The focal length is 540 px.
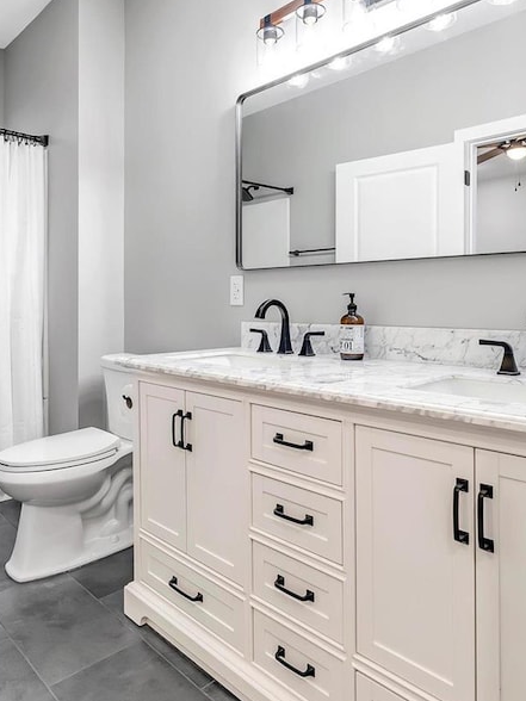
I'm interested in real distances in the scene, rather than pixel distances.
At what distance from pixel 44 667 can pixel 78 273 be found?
1.74 meters

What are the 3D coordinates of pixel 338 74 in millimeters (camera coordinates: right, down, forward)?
(254, -935, 1757)

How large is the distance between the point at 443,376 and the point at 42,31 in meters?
3.05

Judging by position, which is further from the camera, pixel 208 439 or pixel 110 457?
pixel 110 457

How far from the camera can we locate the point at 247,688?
1.44 m

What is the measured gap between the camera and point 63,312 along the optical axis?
2.86 meters

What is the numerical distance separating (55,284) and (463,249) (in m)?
2.24

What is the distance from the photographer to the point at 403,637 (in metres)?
1.08

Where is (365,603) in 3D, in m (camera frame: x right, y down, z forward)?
(0.21, 0.52, 1.15)

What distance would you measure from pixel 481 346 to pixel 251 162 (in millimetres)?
1159

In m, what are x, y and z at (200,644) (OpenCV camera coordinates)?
(-0.18, 0.82, 1.58)

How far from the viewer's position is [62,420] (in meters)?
2.95

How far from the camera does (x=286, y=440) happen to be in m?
1.27

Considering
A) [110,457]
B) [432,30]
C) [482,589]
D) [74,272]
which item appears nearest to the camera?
[482,589]

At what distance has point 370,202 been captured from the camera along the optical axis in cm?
170

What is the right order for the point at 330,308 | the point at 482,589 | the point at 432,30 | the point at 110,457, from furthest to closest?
the point at 110,457 > the point at 330,308 > the point at 432,30 > the point at 482,589

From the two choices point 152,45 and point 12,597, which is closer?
point 12,597

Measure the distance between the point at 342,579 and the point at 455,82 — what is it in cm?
132

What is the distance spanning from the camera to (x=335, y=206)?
180 centimetres

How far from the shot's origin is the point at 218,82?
7.37 feet

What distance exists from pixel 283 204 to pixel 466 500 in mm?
1328

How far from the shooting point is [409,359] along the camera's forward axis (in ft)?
5.36

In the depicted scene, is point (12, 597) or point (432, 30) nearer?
point (432, 30)
